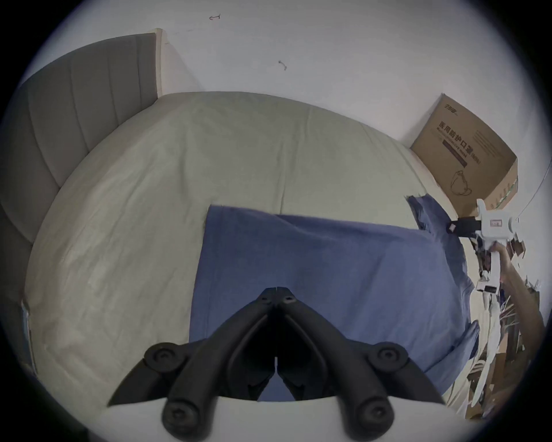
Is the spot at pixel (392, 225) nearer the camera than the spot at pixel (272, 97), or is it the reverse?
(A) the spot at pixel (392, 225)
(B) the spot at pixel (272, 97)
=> A
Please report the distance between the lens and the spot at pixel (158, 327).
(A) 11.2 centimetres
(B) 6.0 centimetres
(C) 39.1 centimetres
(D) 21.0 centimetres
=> A
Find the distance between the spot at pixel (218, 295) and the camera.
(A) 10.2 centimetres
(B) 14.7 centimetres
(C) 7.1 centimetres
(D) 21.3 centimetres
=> B
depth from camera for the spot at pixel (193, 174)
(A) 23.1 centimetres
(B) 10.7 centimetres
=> A
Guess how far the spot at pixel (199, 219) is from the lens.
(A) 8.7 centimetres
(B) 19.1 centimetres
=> B
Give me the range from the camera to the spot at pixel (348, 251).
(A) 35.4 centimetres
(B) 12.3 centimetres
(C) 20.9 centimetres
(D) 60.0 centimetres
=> C
